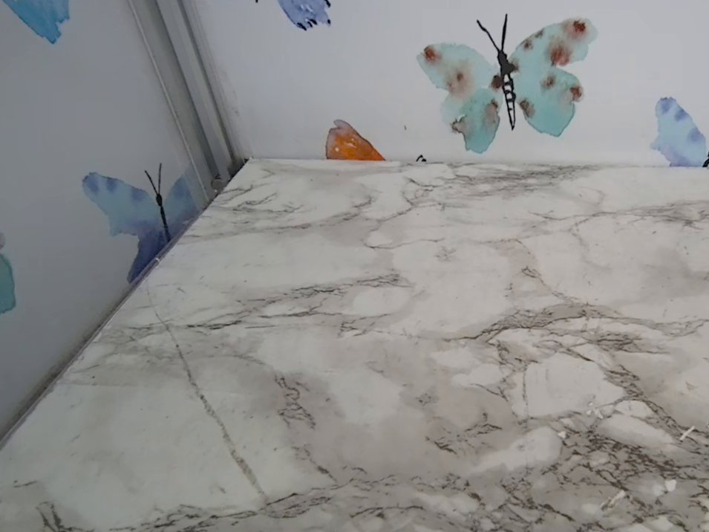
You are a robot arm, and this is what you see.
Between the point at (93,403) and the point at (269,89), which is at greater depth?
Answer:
The point at (269,89)
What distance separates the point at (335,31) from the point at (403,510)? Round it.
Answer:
15 inches
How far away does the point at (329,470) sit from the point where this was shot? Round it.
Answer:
9 inches
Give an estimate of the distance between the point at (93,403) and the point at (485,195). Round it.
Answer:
11 inches
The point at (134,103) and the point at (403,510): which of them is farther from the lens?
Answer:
The point at (134,103)
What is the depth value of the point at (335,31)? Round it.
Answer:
18 inches
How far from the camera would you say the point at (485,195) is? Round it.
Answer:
16 inches
